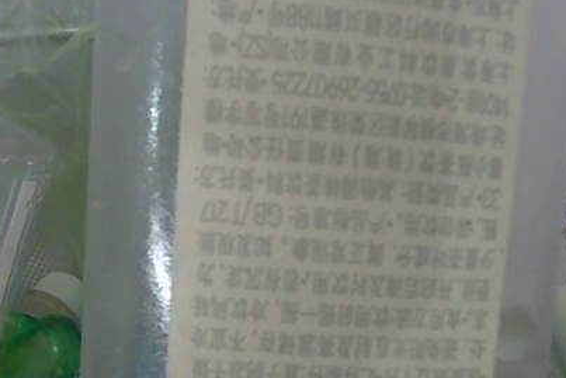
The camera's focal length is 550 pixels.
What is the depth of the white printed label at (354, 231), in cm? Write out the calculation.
Actual size: about 3.5 cm
Edges: (177, 220), (505, 241)
Apparent size = sqrt((505 - 177)^2 + (241 - 220)^2) = 329 px
Depth = focal length * actual size / apparent size = 550 * 3.5 / 329 = 5.9 cm
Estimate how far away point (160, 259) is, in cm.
5.7
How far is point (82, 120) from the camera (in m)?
0.214
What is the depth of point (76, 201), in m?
0.245
